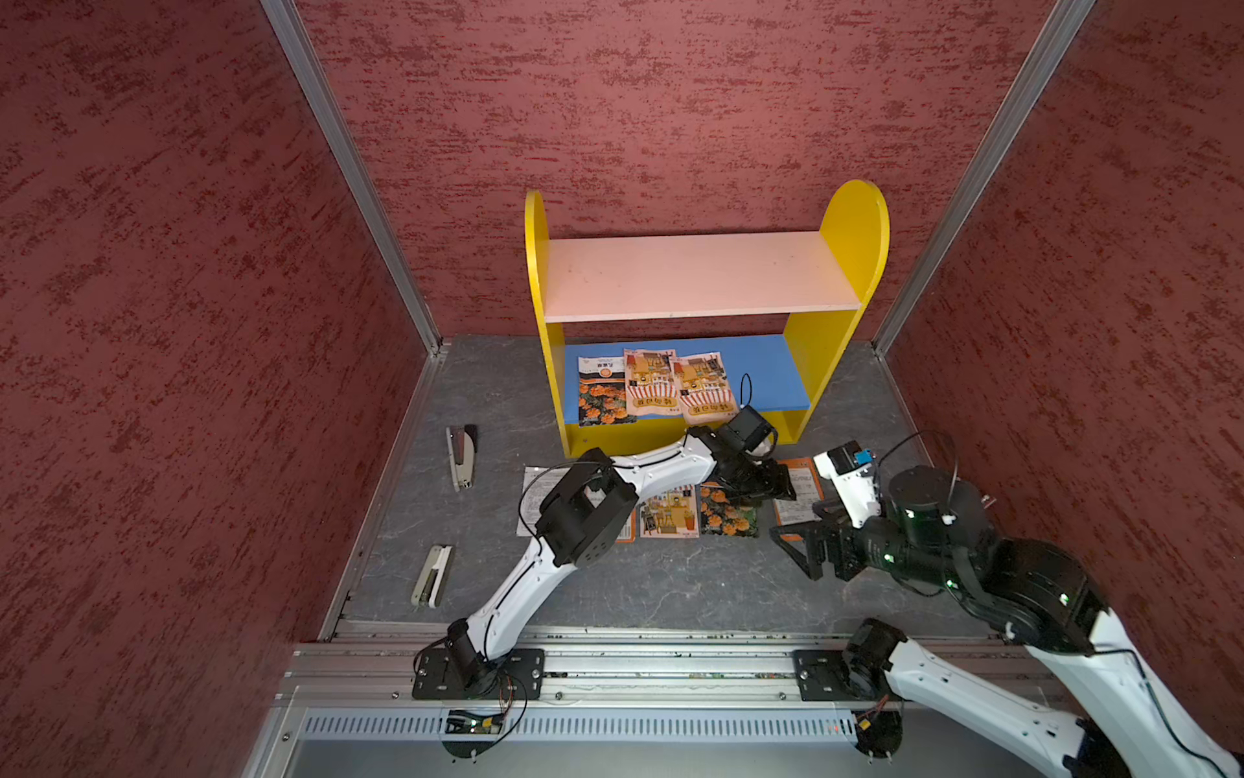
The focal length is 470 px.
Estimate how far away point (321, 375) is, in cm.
82.9
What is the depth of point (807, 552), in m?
0.532
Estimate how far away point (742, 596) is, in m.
0.837
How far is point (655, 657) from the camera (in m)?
0.785
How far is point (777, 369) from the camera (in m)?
0.988
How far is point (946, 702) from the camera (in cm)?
57.6
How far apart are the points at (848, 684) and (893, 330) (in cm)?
84.6
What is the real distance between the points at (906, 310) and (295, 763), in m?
1.464
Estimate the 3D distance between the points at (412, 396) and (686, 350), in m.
0.699
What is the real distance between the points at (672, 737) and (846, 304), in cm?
71.3
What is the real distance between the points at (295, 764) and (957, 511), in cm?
95.0
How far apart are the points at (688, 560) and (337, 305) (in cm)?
81.7
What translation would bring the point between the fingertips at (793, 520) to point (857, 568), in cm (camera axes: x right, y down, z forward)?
4.3, 2.9, -9.1
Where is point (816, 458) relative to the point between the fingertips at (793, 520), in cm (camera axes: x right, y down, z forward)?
0.8, -9.3, -6.1
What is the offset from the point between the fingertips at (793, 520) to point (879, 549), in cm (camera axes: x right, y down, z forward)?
5.3, -0.4, -12.1
